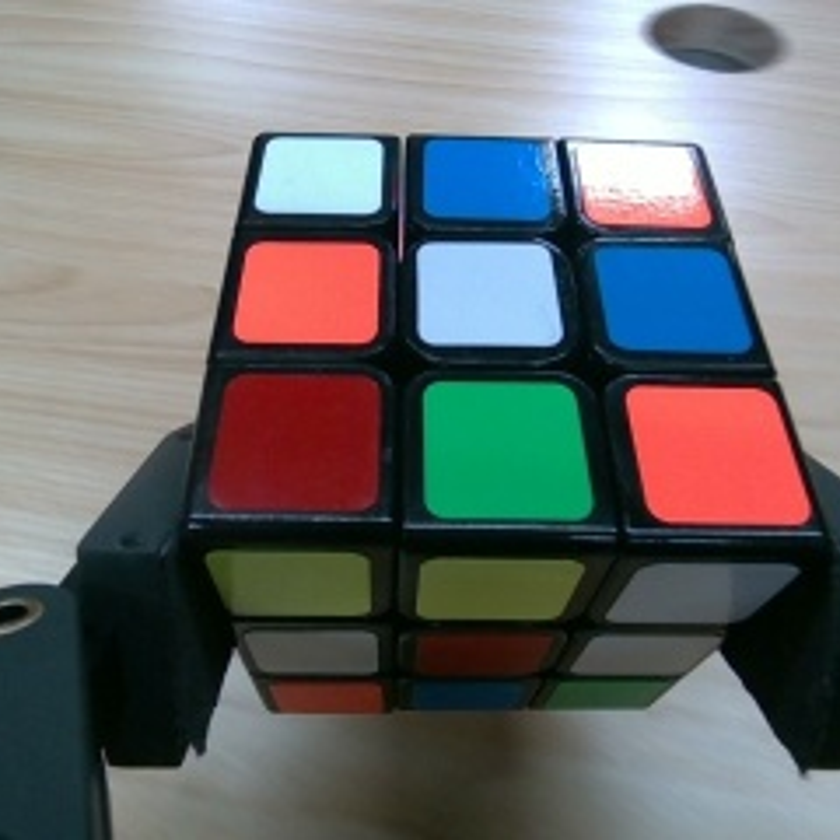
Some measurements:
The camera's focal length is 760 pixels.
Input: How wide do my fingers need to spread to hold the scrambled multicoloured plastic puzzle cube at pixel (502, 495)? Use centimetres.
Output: Just about 5.8 centimetres.
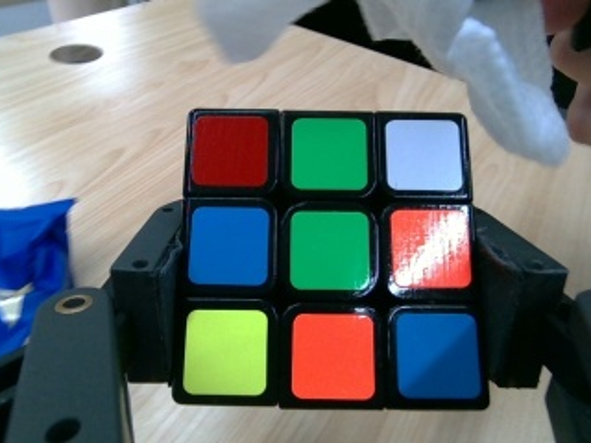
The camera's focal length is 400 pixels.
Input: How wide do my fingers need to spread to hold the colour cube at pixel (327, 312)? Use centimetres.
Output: Just about 6.1 centimetres.
